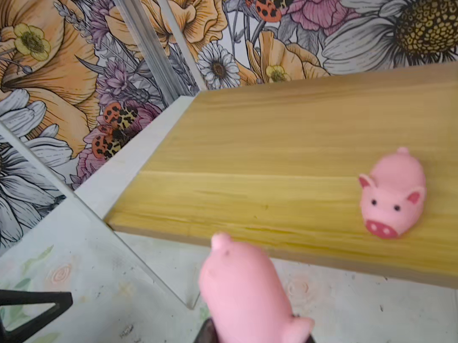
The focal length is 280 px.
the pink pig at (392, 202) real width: 39 mm
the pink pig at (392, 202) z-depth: 147 mm
